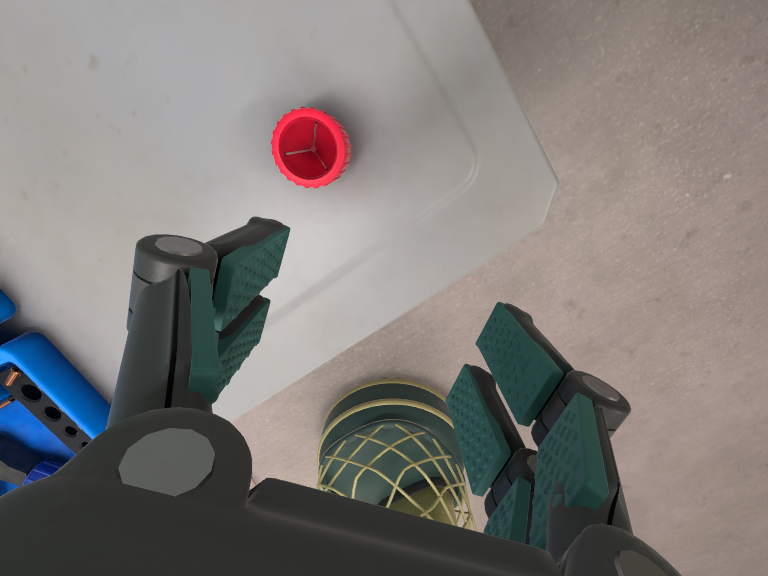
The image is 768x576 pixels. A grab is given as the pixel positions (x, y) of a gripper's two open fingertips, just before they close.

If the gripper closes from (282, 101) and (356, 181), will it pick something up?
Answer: Yes

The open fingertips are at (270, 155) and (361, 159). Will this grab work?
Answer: Yes

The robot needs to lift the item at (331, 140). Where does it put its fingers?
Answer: [[312, 94], [319, 198]]

